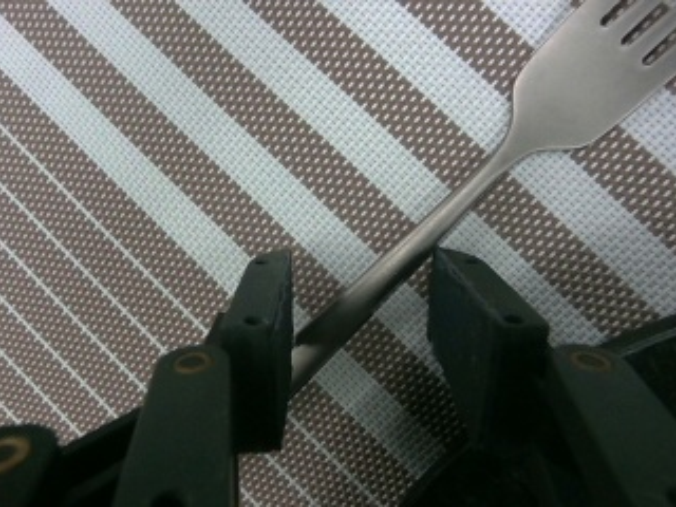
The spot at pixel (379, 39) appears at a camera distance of 10.7 cm.
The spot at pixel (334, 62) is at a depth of 10.8 cm.
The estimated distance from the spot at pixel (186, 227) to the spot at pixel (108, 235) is 2.3 cm.
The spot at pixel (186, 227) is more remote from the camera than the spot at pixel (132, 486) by 7.3 cm.
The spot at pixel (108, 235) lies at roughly 12.1 cm from the camera.
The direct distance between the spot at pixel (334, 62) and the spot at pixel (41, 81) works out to 8.1 cm.
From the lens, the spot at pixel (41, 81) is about 12.1 cm away.
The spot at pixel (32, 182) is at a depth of 12.3 cm.
